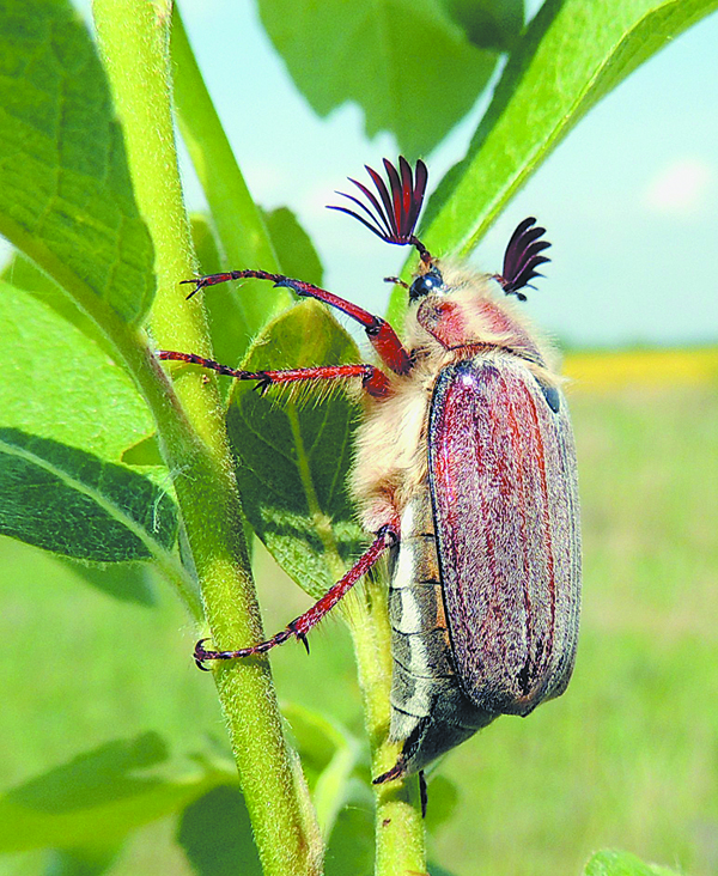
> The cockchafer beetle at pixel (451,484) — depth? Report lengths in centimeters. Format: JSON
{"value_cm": 7.3}
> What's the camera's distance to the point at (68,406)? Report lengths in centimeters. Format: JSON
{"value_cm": 6.8}
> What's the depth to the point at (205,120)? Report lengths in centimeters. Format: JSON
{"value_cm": 6.8}
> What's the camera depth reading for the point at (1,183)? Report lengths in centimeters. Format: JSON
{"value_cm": 5.2}
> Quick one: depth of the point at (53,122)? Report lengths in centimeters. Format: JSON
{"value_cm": 5.1}
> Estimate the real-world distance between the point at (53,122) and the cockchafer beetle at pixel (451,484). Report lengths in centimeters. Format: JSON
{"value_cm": 3.1}
